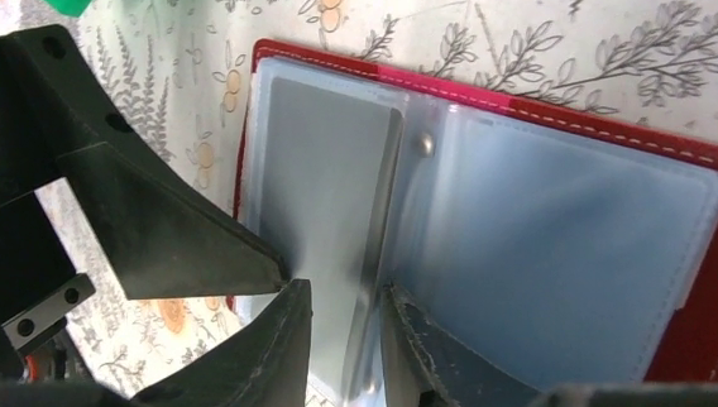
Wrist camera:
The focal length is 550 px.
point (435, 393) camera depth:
3 in.
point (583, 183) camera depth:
4 in.
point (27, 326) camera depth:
7 in.
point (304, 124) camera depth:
7 in.
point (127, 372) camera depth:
12 in.
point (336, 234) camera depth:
6 in.
